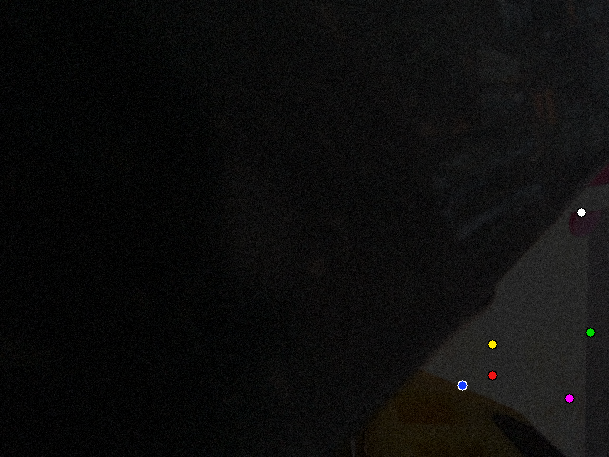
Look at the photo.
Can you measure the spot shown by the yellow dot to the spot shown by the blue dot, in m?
0.048
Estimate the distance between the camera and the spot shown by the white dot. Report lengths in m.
0.319
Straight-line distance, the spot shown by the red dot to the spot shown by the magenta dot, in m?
0.213
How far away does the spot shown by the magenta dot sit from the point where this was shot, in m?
0.378
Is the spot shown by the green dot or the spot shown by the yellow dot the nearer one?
spot shown by the yellow dot
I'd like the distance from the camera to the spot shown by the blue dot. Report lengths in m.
0.217
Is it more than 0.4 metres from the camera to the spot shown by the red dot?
Nope.
